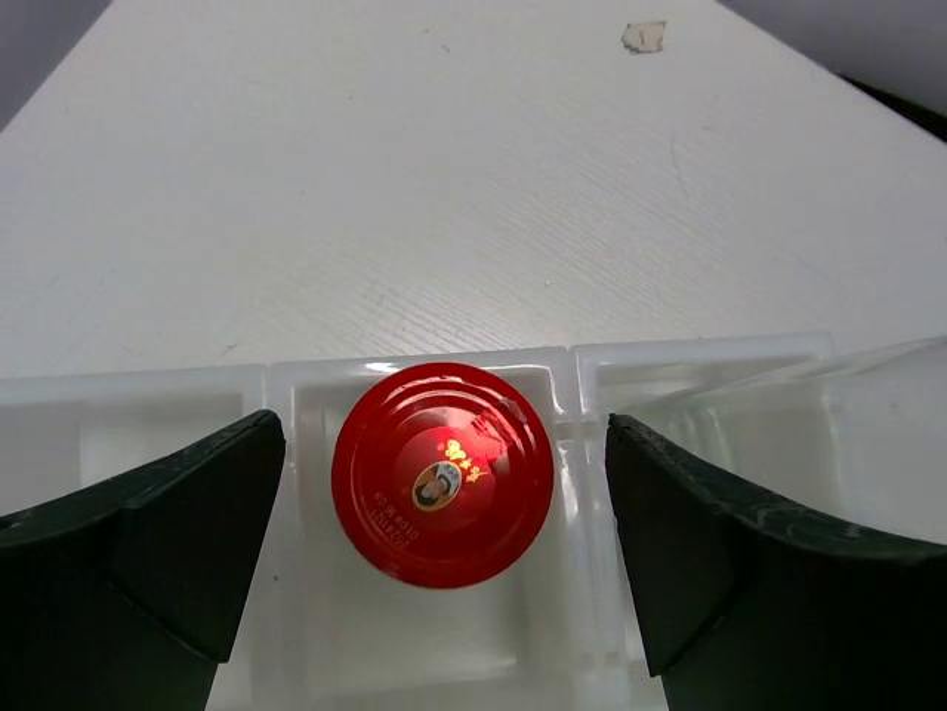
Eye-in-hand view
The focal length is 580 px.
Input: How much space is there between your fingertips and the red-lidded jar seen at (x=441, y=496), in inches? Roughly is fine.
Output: approx. 1 inch
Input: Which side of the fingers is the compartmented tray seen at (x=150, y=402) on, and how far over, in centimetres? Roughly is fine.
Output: left: 13 centimetres
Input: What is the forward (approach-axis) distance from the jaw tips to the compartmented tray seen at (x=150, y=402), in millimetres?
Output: approx. 57 millimetres
